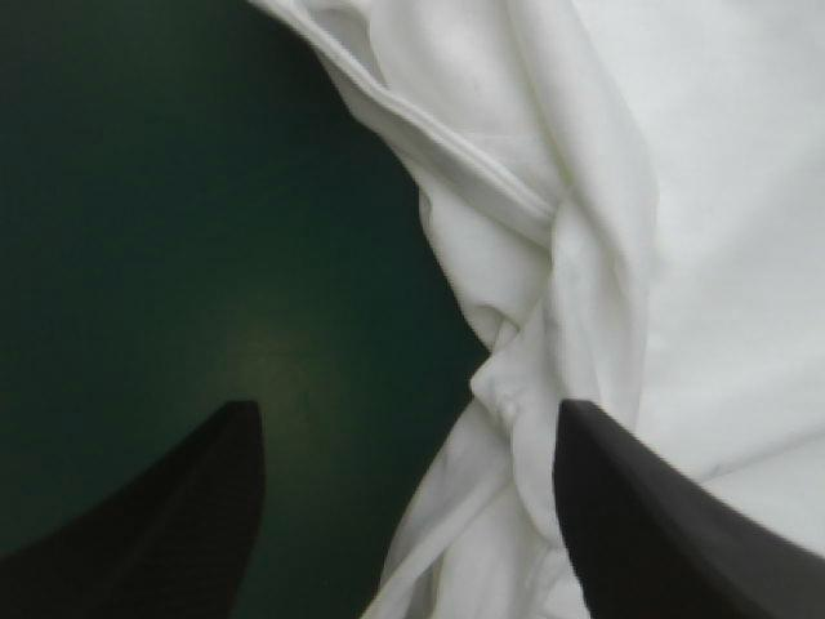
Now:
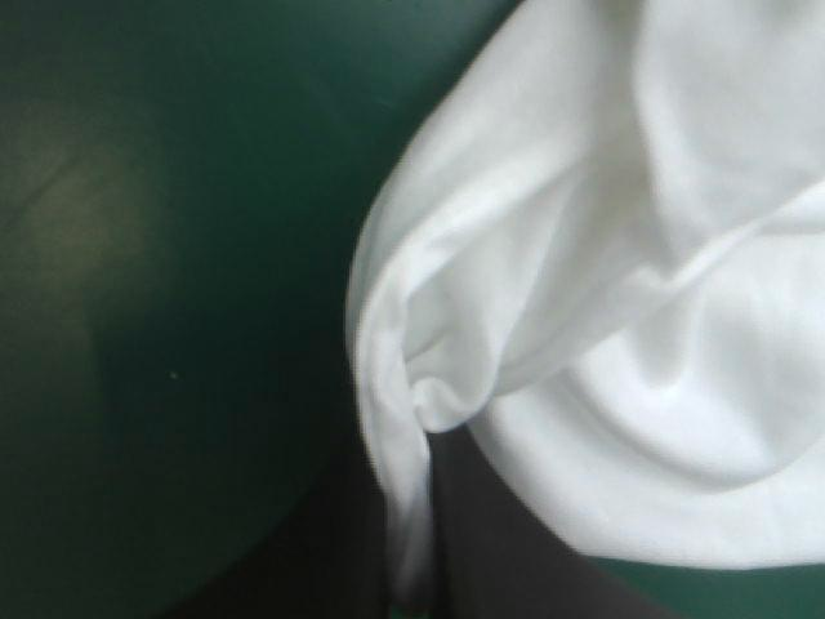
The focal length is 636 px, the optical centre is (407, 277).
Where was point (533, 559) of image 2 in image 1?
on the gripper
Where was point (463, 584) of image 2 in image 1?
on the gripper
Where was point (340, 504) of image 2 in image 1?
on the gripper
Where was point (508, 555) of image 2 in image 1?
on the gripper
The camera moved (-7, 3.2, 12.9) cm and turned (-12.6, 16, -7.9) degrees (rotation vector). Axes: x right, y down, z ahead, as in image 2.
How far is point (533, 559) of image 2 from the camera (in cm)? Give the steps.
In image 1: it moves with the camera, so can't triangulate
Depth: about 6.9 cm
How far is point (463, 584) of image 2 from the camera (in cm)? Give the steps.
In image 1: it moves with the camera, so can't triangulate
Depth: about 6.3 cm
